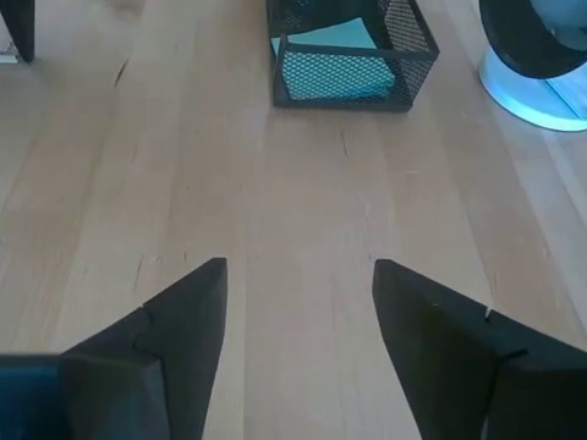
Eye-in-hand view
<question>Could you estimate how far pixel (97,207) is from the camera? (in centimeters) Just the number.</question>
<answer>22.6</answer>
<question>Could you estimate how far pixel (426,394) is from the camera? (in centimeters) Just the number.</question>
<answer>8.2</answer>
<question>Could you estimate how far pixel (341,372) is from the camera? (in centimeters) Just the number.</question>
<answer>19.9</answer>
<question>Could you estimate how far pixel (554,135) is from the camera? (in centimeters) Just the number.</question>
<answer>31.6</answer>
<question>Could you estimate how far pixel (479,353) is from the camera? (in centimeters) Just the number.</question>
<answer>6.5</answer>
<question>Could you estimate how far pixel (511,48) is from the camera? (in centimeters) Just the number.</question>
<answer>28.4</answer>
